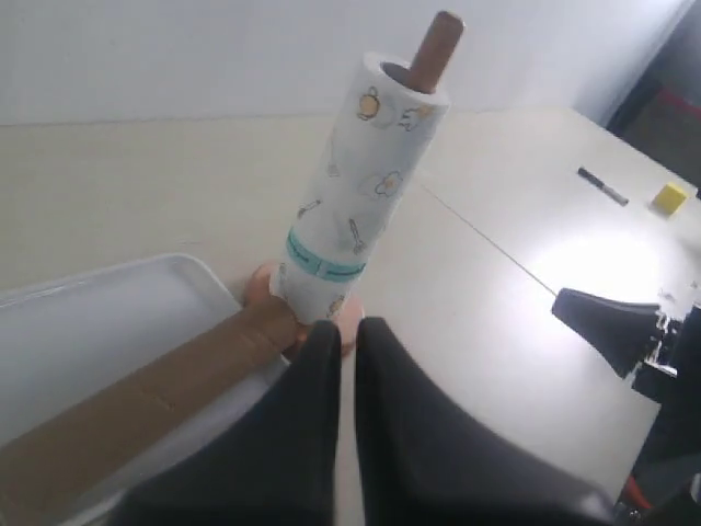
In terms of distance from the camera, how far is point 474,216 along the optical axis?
0.92 meters

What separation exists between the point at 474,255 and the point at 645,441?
0.32 metres

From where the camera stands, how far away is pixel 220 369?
40.5 cm

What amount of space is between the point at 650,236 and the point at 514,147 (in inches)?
14.04

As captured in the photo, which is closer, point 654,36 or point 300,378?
point 300,378

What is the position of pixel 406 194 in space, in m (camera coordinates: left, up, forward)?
(-0.096, 0.073, 0.885)

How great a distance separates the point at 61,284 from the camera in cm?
46.3

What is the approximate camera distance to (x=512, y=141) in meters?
1.34

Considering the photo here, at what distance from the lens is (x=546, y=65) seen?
151.3cm

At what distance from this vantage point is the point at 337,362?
0.307ft

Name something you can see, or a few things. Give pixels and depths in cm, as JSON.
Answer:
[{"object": "small yellow block", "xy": [669, 198], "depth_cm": 139.0}, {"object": "dark pen", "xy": [602, 186], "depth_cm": 132.7}]

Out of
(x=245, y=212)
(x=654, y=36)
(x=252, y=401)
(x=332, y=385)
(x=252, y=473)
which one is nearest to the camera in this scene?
(x=252, y=473)

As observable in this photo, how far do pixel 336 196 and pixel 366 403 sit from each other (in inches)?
13.87

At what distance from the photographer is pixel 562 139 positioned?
5.058 ft

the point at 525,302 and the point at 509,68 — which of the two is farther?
the point at 509,68

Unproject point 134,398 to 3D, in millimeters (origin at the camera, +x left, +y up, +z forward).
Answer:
(142, -106, 359)

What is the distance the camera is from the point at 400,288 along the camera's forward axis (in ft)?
2.19

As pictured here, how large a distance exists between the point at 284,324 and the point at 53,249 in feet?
0.74
